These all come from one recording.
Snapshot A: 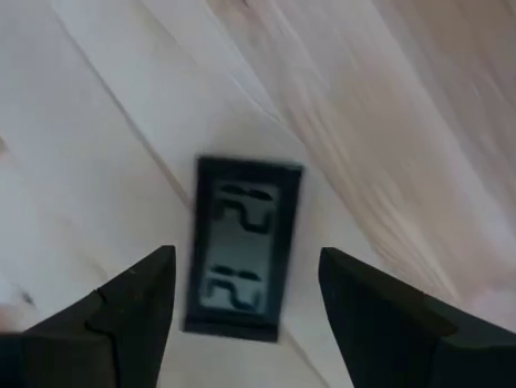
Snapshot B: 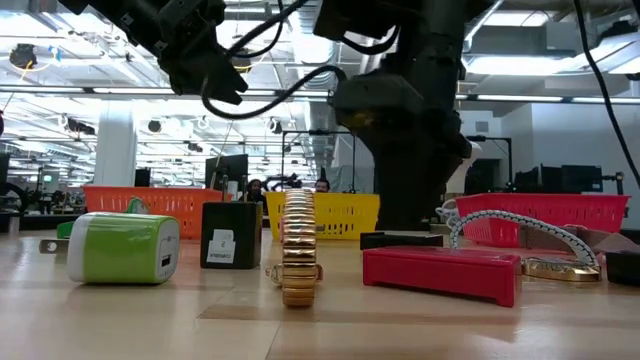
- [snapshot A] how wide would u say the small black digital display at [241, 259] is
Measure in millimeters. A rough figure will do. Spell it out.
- thirty-three millimetres
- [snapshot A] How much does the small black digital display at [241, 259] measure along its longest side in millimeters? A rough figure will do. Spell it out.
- sixty-two millimetres
